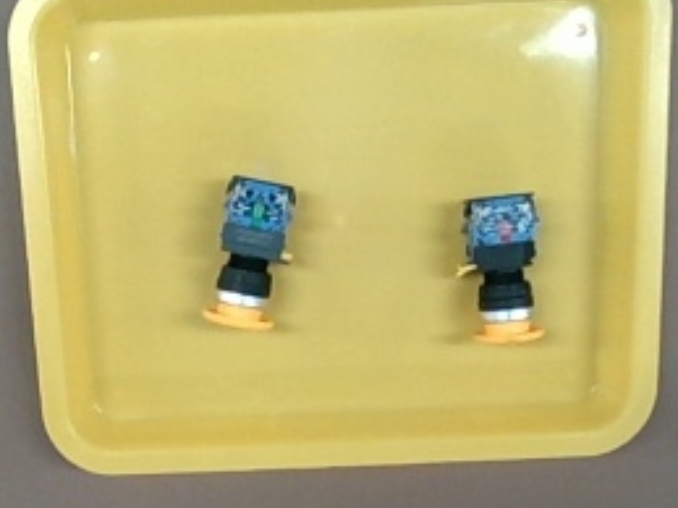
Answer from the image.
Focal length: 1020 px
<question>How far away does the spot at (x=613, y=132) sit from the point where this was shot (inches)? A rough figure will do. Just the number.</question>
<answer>22</answer>
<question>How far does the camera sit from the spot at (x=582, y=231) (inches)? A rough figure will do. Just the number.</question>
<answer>23</answer>
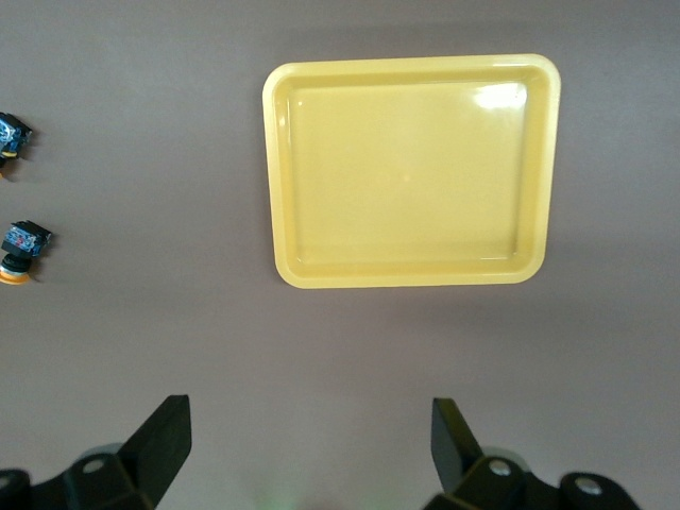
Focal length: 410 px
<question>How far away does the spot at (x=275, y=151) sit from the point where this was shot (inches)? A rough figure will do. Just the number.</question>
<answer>19</answer>
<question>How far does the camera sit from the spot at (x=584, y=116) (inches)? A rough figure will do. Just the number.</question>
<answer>19</answer>
